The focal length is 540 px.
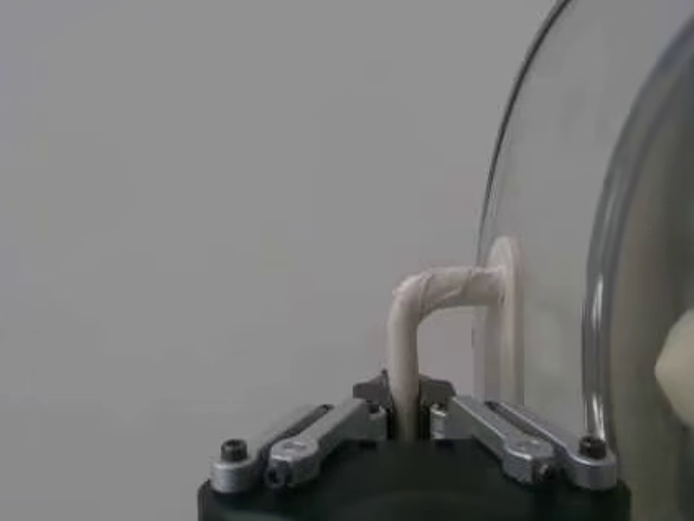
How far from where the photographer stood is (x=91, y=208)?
50.3 centimetres

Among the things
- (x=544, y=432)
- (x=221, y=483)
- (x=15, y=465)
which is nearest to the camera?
(x=221, y=483)

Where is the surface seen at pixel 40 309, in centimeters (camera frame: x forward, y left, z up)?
(49.4, 27.4, -4.3)

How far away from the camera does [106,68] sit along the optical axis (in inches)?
20.32

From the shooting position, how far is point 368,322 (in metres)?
0.507

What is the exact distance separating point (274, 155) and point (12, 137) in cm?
23.9

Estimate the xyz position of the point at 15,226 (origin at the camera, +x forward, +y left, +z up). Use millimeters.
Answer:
(500, 299, 31)

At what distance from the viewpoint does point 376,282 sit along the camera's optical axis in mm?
511

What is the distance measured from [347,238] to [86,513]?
0.332 m

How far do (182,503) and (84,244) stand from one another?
247 millimetres

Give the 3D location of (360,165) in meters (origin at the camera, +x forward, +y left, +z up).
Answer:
(0.521, -0.013, 0.091)

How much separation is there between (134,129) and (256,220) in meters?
0.141

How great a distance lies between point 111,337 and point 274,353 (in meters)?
0.146

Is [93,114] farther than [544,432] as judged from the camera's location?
Yes

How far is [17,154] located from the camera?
504mm

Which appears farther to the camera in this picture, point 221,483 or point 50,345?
point 50,345

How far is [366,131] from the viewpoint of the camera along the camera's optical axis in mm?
522

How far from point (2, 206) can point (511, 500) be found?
0.519 meters

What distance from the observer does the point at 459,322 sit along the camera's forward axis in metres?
0.513

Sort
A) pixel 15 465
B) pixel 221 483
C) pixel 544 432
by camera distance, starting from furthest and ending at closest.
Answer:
1. pixel 15 465
2. pixel 544 432
3. pixel 221 483

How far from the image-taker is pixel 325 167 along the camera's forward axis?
51.7 cm

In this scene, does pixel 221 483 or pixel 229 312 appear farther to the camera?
pixel 229 312

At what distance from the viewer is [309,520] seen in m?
0.133
